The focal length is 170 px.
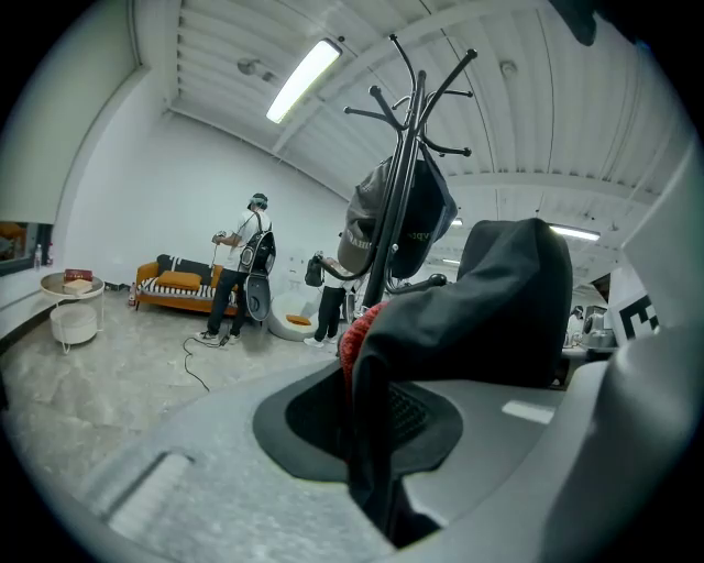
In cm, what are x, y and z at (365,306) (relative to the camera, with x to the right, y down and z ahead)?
(2.6, 4.7, 28.6)

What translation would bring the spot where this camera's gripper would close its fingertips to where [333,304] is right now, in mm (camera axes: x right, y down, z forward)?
(-250, 293, 2199)

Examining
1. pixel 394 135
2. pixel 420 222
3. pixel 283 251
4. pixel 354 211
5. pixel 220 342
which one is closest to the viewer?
pixel 420 222

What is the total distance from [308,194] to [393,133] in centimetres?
184.8

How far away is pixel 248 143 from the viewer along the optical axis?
2006 millimetres

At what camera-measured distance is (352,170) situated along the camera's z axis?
2713 millimetres

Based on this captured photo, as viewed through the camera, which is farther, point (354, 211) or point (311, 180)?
point (311, 180)

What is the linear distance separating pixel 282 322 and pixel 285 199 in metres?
2.08

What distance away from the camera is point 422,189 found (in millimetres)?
270

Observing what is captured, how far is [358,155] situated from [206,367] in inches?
128.22

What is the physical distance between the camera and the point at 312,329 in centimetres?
236.7

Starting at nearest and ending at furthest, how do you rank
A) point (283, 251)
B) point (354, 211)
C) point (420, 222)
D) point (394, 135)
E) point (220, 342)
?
point (420, 222) < point (354, 211) < point (220, 342) < point (394, 135) < point (283, 251)

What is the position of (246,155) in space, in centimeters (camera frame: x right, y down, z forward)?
(-169.1, -202.1, 206.0)

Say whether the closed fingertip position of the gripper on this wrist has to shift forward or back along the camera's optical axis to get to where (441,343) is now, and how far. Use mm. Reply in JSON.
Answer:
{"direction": "back", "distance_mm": 34}

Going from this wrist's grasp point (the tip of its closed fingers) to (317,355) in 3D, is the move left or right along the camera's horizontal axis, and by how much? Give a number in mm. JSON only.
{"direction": "left", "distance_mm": 431}

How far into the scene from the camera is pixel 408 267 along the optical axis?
27.3cm

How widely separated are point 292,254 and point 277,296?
81.3 centimetres

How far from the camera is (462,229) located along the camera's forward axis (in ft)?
11.20

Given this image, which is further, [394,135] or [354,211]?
[394,135]

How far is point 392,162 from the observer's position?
297 millimetres

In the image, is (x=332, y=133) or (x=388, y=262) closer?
(x=388, y=262)

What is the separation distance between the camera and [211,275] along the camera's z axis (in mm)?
2018

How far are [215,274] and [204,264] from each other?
23.9 centimetres

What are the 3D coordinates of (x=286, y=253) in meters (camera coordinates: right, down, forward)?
(-1.121, -0.455, 2.758)

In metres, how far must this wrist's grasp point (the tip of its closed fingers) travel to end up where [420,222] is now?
0.24

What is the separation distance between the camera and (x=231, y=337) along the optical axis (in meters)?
1.66

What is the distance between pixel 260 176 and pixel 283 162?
528 mm
